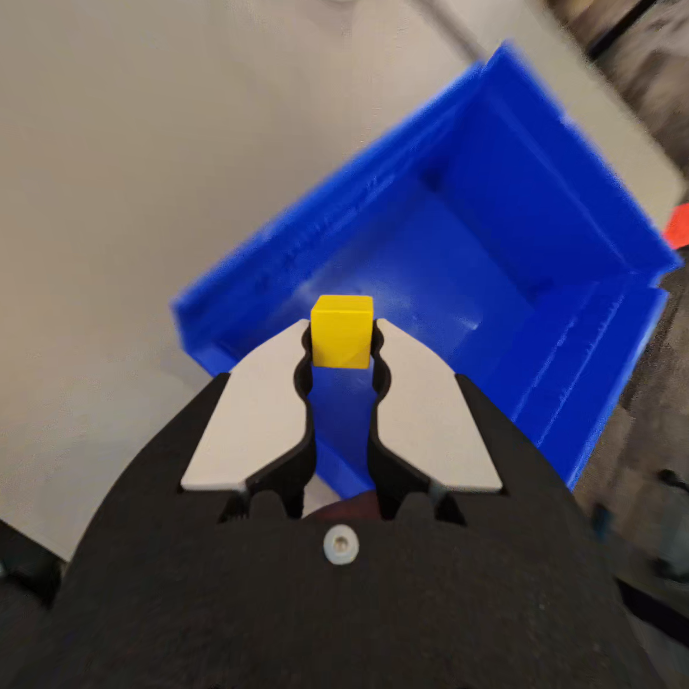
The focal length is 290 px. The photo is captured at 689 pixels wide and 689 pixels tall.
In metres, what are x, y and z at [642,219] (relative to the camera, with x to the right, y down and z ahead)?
(0.228, -0.095, 0.221)

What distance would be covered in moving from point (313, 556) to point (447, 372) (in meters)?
0.07

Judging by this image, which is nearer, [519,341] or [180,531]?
[180,531]

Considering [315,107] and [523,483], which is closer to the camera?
[523,483]

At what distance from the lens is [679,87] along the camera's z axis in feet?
6.23

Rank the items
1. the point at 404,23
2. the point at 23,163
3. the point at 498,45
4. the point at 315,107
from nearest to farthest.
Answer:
the point at 23,163 < the point at 315,107 < the point at 404,23 < the point at 498,45

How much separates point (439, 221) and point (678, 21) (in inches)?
85.70

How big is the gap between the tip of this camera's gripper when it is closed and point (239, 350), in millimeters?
107

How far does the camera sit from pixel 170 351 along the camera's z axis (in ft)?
0.67

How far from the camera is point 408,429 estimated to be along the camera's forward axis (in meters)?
0.07

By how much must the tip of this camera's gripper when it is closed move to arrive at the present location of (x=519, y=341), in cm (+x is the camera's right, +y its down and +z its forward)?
(17.5, 0.6, 14.4)

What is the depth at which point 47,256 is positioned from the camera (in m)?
0.19

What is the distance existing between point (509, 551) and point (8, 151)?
13.16 inches

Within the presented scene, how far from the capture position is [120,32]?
0.23 metres

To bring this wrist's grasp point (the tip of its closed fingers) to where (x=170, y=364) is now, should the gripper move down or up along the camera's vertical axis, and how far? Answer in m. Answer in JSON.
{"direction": "down", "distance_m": 0.024}

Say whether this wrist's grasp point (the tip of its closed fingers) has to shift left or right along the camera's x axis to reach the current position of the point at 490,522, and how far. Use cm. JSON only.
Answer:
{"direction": "right", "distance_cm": 2.9}

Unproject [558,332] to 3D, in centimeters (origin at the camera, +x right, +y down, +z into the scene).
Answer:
(19.1, -1.0, 25.8)

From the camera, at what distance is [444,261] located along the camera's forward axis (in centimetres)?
28.4

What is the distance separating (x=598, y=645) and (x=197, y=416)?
0.09 m

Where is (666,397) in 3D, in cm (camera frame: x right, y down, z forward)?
(163.0, 26.8, 146.2)

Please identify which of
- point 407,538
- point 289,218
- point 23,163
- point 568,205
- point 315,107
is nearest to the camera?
point 407,538

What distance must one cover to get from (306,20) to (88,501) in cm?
44.0

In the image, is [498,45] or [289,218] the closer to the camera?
[289,218]

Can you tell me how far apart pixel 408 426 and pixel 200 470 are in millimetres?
51

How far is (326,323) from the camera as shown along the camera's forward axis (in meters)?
0.11

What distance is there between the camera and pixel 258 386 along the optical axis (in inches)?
3.48

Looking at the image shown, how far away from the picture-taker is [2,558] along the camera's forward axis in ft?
0.65
